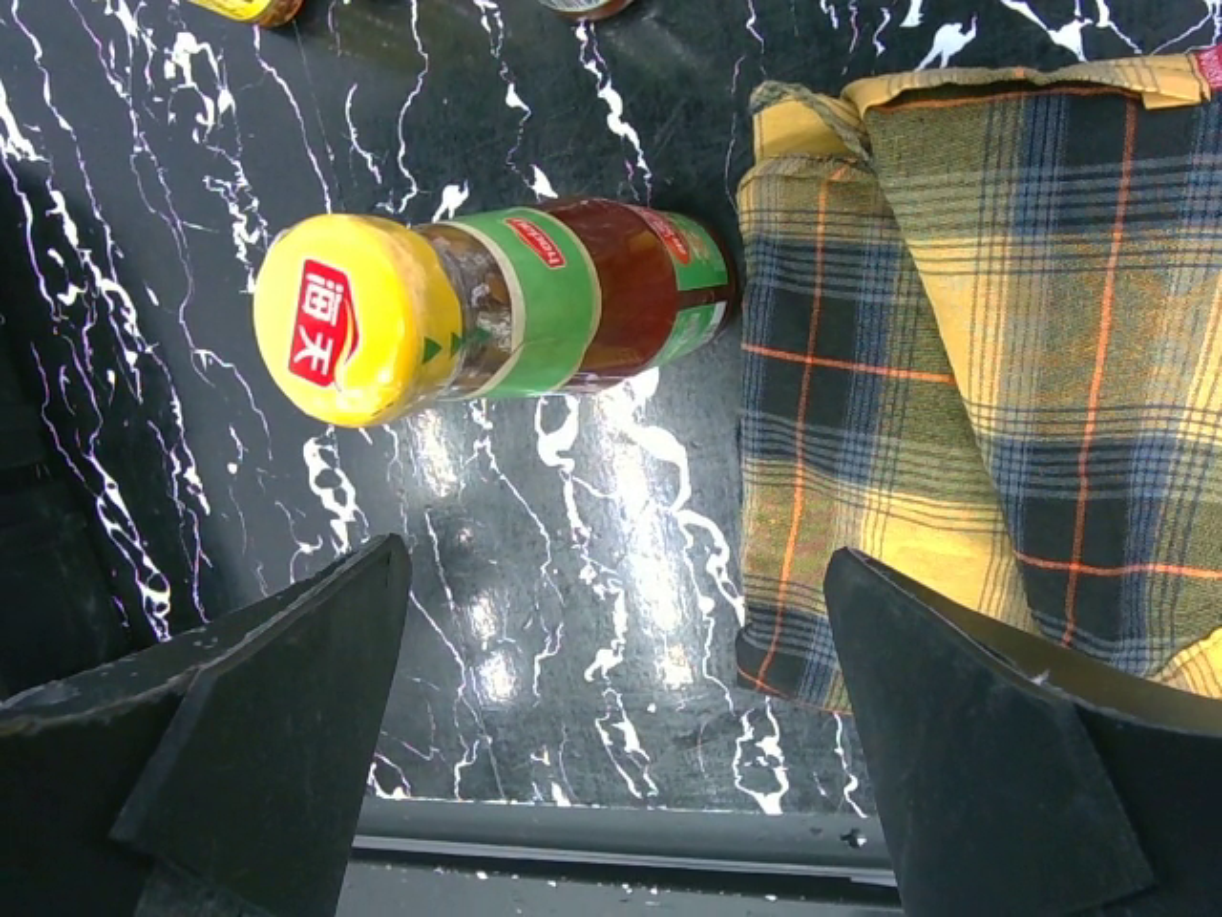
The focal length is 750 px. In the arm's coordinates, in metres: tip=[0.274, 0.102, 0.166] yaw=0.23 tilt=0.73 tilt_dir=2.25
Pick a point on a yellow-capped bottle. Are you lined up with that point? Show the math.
Yellow-capped bottle: pixel (487, 308)
Going straight down, the gripper lands at: (746, 445)
Offset right in the picture ≈ -0.015 m
Offset up in the picture ≈ 0.050 m
Picture right, in the arm's axes = (cos(yaw), sin(yaw)) = (cos(0.23), sin(0.23)) = (0.974, 0.228)
Picture up, in the arm's axes = (-sin(yaw), cos(yaw)) = (-0.228, 0.974)
Move = offset right × picture right + offset up × picture up = -0.015 × (0.974, 0.228) + 0.050 × (-0.228, 0.974) = (-0.026, 0.045) m
New position = tip + move = (0.274, 0.102) + (-0.026, 0.045) = (0.248, 0.147) m
Length of the move = √((-0.026)² + 0.045²) = 0.052 m
Lined up (within 0.02 m)? 0.052 ≥ 0.02, so no
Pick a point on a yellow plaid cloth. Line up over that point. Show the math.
Yellow plaid cloth: pixel (993, 344)
Going straight down, the gripper lands at: (746, 445)
Offset right in the picture ≈ 0.075 m
Offset up in the picture ≈ 0.038 m
Picture right, in the arm's axes = (cos(yaw), sin(yaw)) = (cos(0.23), sin(0.23)) = (0.974, 0.228)
Picture up, in the arm's axes = (-sin(yaw), cos(yaw)) = (-0.228, 0.974)
Move = offset right × picture right + offset up × picture up = 0.075 × (0.974, 0.228) + 0.038 × (-0.228, 0.974) = (0.064, 0.054) m
New position = tip + move = (0.274, 0.102) + (0.064, 0.054) = (0.338, 0.156) m
Length of the move = √(0.064² + 0.054²) = 0.084 m
Already lined up (within 0.02 m)? 0.084 ≥ 0.02, so no
